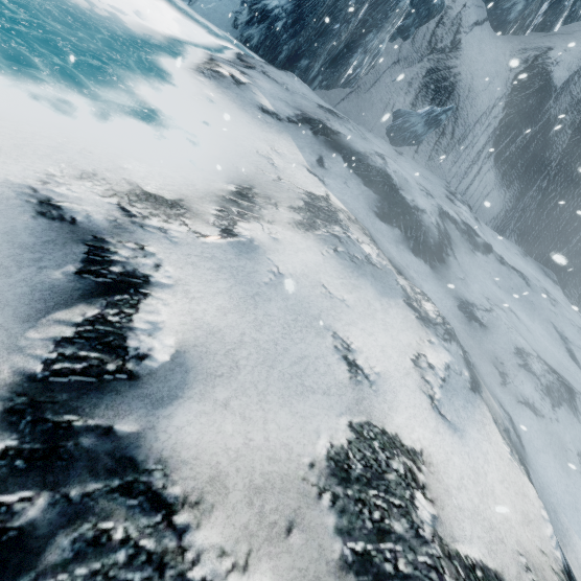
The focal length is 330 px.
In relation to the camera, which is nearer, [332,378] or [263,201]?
[332,378]

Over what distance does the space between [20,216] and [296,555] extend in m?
2.75

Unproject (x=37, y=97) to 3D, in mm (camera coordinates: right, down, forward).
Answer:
(-2721, -2064, 3460)

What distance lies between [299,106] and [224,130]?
3.72m

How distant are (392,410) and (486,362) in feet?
11.0

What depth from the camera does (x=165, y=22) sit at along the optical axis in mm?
8414

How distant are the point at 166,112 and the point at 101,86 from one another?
0.87 m

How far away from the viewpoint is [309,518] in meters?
1.82

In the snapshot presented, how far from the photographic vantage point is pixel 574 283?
14.9 metres

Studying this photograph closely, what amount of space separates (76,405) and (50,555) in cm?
63

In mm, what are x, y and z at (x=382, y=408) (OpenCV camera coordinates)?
(746, 960, 2758)

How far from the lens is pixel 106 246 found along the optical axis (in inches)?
96.6

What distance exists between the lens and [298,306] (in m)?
3.11

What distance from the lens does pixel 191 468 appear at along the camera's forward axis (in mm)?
1709

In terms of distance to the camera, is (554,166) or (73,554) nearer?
(73,554)

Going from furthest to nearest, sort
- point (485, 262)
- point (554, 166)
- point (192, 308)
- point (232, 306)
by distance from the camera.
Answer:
point (554, 166)
point (485, 262)
point (232, 306)
point (192, 308)

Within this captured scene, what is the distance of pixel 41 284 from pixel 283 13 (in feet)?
41.9

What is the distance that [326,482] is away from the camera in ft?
6.62

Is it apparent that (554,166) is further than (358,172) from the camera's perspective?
Yes

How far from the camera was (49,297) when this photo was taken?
203cm

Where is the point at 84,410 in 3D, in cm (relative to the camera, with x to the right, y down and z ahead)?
(-109, 63, 169)

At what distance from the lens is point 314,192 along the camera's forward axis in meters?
5.65

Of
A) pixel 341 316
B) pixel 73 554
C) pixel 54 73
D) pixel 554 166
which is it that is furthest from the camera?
pixel 554 166
